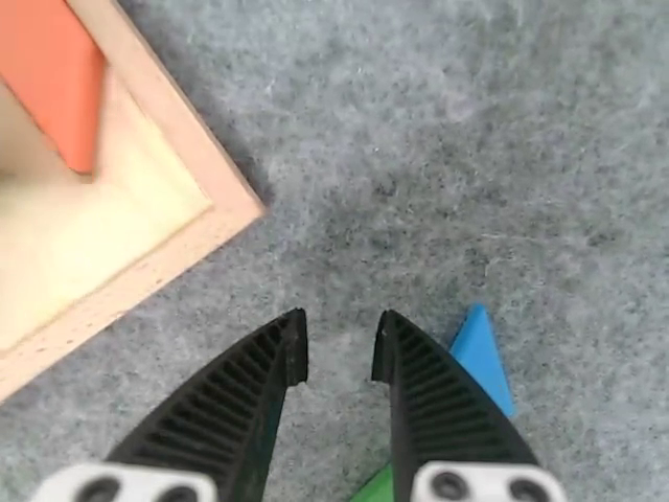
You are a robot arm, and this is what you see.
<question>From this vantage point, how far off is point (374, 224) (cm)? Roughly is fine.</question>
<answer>14 centimeters</answer>
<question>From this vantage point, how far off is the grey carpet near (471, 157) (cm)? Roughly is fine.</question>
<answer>14 centimeters</answer>
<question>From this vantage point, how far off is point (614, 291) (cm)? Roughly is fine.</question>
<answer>15 centimeters</answer>
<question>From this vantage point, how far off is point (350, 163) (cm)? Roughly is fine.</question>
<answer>14 centimeters</answer>
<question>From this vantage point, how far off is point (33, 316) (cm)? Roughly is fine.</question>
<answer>15 centimeters</answer>
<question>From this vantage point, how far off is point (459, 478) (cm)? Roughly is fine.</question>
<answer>7 centimeters</answer>
